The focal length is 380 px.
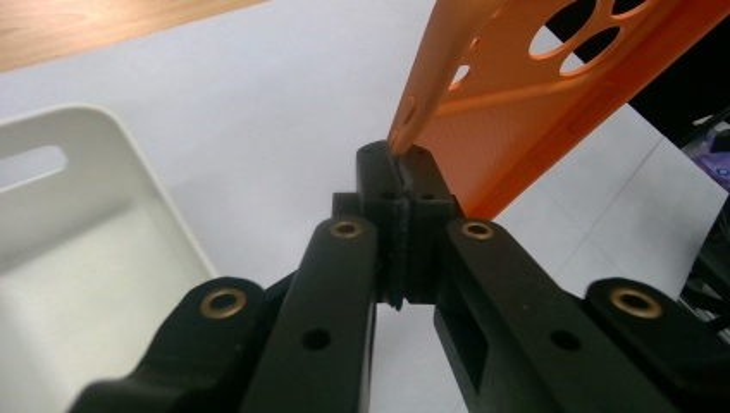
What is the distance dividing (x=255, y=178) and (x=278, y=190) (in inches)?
0.78

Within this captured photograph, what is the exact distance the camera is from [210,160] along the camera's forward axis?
28.8 centimetres

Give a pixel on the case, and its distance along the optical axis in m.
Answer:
(551,95), 0.135 m

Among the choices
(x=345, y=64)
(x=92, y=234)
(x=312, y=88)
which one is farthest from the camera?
(x=345, y=64)

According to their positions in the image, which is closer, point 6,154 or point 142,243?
point 6,154

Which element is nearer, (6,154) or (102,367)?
(6,154)

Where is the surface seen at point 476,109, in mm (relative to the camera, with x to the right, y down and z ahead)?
(37, -32, 124)

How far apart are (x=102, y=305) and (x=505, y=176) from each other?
0.795 feet

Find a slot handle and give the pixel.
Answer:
(35, 167)

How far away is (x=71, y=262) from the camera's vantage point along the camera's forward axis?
22.9 cm

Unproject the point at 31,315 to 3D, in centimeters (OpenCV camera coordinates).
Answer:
(-19.1, 6.2, 21.2)

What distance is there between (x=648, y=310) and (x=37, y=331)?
0.922 feet

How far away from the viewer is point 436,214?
0.087 metres

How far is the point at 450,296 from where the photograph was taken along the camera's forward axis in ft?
0.276

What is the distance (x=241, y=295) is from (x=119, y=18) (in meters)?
0.393

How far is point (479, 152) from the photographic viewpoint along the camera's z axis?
0.507ft

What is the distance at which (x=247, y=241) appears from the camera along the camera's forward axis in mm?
270

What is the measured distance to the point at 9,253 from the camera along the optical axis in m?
0.217

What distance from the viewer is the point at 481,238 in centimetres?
7.8
